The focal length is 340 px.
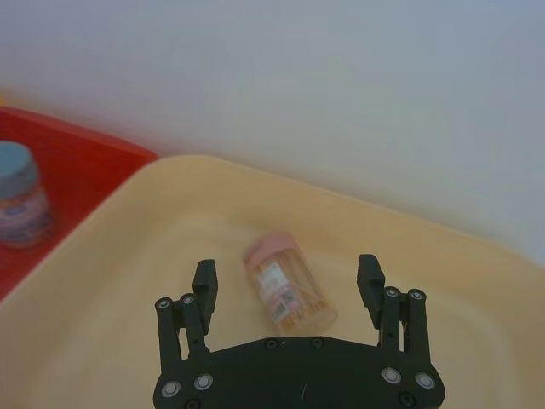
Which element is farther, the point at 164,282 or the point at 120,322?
the point at 164,282

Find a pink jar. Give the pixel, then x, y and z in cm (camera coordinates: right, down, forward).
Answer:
[288, 295], at (1.1, 6.8, 25.0)

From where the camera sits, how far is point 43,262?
195mm

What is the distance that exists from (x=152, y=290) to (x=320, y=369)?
206 mm

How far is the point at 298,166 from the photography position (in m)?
0.311

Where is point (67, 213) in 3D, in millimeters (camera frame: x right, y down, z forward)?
(-198, 9, 318)

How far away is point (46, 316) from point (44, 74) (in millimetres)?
271

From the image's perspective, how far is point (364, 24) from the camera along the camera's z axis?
0.224 m

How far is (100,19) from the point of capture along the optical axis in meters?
0.287

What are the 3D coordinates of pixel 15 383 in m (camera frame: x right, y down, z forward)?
(-0.145, 0.100, 0.186)

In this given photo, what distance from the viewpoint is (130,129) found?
35.5cm

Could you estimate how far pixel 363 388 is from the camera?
0.327 feet

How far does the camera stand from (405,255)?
28.5 cm

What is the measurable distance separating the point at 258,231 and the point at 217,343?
0.110 m

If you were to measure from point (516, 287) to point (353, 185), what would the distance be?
153 mm

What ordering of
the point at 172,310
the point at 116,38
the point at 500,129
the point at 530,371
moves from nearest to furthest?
the point at 172,310 < the point at 500,129 < the point at 530,371 < the point at 116,38

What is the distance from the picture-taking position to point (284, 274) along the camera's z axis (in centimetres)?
26.1

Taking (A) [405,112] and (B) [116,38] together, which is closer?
(A) [405,112]
